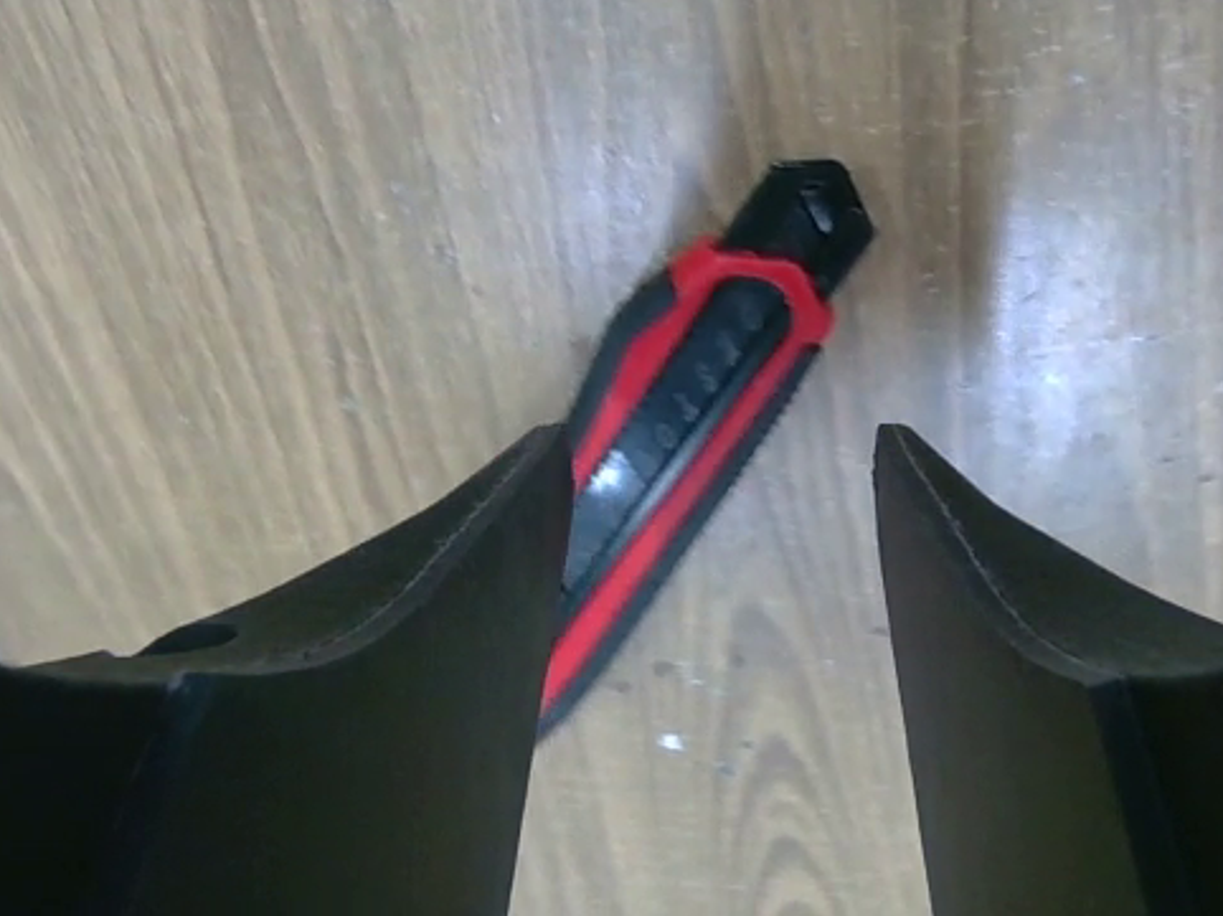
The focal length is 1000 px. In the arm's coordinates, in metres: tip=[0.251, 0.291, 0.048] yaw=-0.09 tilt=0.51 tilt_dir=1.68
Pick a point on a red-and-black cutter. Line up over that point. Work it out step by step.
Red-and-black cutter: at (706, 351)
Where the gripper would land: (735, 398)
Offset right in the image ≈ -0.005 m
Offset up in the image ≈ 0.008 m
Image right, in the arm's axes = (cos(yaw), sin(yaw)) = (cos(-0.09), sin(-0.09)) = (0.996, -0.090)
Image up, in the arm's axes = (-sin(yaw), cos(yaw)) = (0.090, 0.996)
Move = offset right × image right + offset up × image up = -0.005 × (0.996, -0.090) + 0.008 × (0.090, 0.996) = (-0.004, 0.008) m
Target = tip + move = (0.251, 0.291) + (-0.004, 0.008) = (0.247, 0.299) m
Distance to move = √((-0.004)² + 0.008²) = 0.009 m
Lined up to begin with (within 0.02 m)? 0.009 < 0.02, so yes
